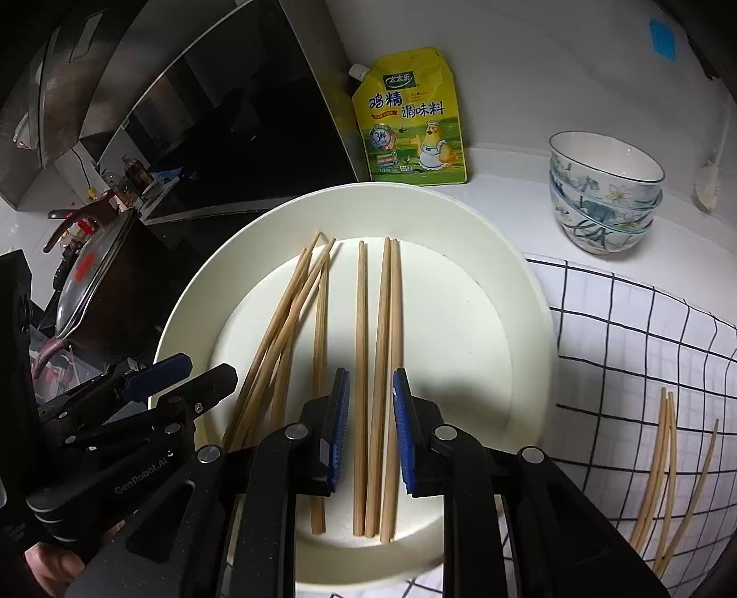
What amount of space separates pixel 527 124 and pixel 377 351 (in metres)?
0.306

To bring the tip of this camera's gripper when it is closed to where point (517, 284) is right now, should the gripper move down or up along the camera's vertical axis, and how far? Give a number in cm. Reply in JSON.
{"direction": "up", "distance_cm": 5.4}

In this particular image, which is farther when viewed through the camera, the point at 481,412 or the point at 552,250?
the point at 552,250

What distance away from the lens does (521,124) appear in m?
0.240

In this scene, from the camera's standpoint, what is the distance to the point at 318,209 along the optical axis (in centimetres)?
24.8

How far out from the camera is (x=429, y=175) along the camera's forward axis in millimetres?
319

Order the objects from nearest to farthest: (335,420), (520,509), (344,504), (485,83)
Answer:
1. (520,509)
2. (335,420)
3. (344,504)
4. (485,83)

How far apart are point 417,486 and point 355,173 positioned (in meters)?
0.338

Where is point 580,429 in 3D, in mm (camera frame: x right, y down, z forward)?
(154, 85, 152)

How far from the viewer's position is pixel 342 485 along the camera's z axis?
0.529 ft

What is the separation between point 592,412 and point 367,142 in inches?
14.86

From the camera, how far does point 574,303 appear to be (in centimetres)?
19.3

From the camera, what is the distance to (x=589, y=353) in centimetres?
17.5

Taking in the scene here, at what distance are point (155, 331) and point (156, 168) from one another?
0.475 m

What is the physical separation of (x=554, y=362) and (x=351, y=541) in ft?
0.529

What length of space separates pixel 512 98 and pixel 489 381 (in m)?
0.301

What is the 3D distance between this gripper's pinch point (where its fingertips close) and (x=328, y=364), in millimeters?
90

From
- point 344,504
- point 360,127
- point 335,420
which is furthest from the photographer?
point 360,127

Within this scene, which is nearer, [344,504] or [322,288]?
[344,504]

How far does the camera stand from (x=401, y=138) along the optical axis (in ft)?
0.971

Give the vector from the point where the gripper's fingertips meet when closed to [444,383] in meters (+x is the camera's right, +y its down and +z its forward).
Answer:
(0.048, 0.010, 0.052)

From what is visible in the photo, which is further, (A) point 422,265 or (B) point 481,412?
(A) point 422,265

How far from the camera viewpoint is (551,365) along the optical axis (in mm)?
114

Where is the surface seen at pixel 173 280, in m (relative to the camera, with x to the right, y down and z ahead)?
(-0.243, -0.041, 0.287)

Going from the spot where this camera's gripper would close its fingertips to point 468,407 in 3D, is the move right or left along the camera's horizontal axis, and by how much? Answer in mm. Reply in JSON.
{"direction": "right", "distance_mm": 62}

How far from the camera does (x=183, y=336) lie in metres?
0.223

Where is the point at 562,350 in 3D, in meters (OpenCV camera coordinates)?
(0.152, 0.029, 0.185)
